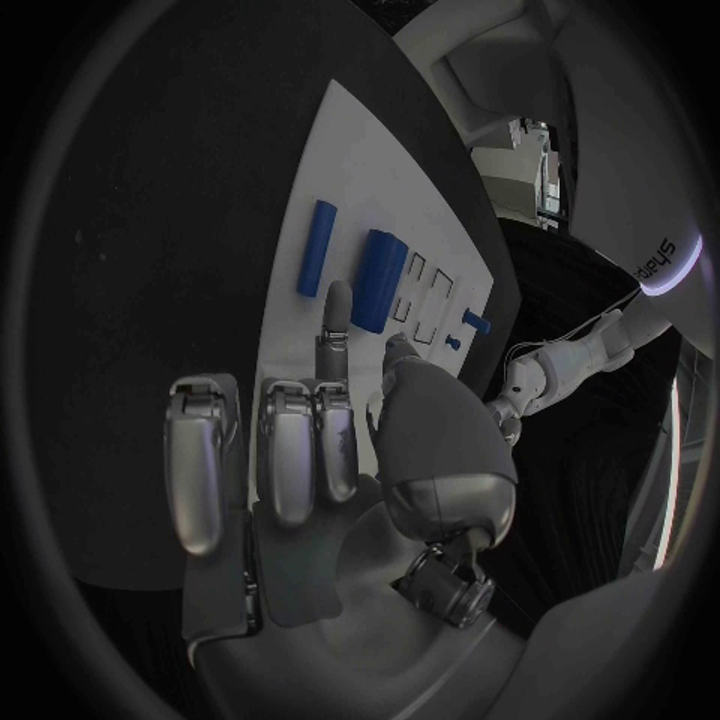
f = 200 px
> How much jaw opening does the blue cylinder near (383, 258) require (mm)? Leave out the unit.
29
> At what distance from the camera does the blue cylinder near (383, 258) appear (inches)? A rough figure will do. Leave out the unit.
5
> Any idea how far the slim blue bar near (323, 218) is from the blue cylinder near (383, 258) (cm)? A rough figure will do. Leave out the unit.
5
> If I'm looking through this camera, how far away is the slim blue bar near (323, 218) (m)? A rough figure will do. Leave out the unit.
0.11
